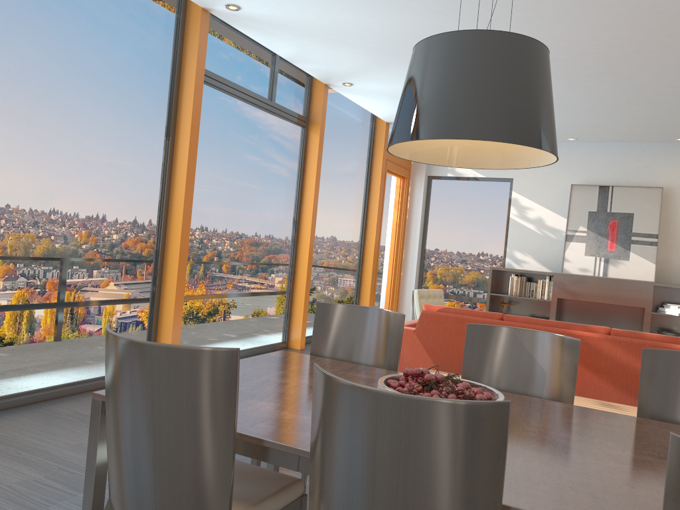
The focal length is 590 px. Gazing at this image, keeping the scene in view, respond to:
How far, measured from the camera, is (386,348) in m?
2.86

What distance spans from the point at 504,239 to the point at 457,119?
7943 millimetres

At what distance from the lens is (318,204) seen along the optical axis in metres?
7.45

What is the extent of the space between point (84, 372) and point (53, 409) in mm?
513

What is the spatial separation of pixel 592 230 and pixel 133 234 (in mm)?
6491

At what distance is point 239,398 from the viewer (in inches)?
78.9

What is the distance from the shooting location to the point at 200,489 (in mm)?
1555

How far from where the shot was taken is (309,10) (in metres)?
4.80

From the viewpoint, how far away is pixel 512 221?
9.24 m

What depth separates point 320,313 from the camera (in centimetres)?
297

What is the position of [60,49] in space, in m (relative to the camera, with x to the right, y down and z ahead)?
(-1.90, -1.36, 4.01)

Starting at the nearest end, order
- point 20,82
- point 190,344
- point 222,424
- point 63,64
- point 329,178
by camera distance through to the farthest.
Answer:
point 222,424 < point 20,82 < point 63,64 < point 190,344 < point 329,178

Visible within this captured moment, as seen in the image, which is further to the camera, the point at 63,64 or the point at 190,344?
the point at 190,344

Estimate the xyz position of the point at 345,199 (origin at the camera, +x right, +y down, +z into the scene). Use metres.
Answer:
(0.08, -0.69, 8.13)

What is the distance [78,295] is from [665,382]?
12.4 ft

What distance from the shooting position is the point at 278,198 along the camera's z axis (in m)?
6.61

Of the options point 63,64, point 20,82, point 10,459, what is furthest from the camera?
point 63,64

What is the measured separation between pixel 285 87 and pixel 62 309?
3516 millimetres

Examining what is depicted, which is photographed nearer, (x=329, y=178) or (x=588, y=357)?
(x=588, y=357)

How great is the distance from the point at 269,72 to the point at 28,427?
164 inches

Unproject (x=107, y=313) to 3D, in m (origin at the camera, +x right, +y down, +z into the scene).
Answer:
(-1.80, 0.50, 4.57)

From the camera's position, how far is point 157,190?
4.92 metres

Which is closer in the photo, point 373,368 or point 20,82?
point 373,368
